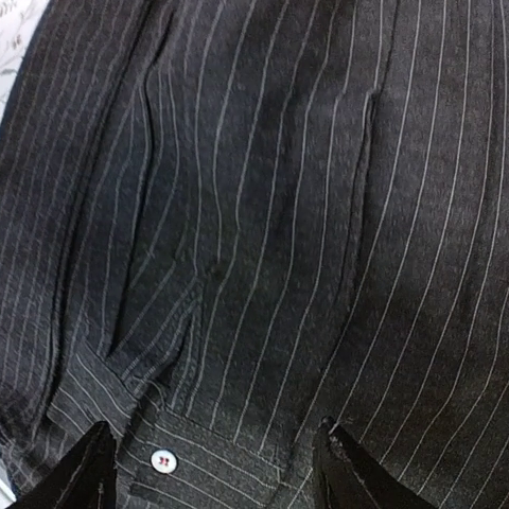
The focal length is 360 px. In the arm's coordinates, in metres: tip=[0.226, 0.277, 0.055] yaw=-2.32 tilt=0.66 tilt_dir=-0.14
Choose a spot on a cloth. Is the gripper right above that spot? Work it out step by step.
Cloth: pixel (274, 228)
Where the gripper would land: (257, 395)
Error right in the picture ≈ 0.008 m
Error up in the picture ≈ 0.065 m
Picture right, in the arm's axes = (cos(yaw), sin(yaw)) = (cos(-2.32), sin(-2.32)) = (-0.681, -0.732)
Picture up, in the arm's axes = (-sin(yaw), cos(yaw)) = (0.732, -0.681)
Move = error right × picture right + error up × picture up = 0.008 × (-0.681, -0.732) + 0.065 × (0.732, -0.681) = (0.042, -0.050) m
New position = tip + move = (0.226, 0.277) + (0.042, -0.050) = (0.268, 0.227) m
Length of the move = √(0.042² + (-0.050)²) = 0.065 m
Lined up (within 0.02 m)? 0.065 ≥ 0.02, so no
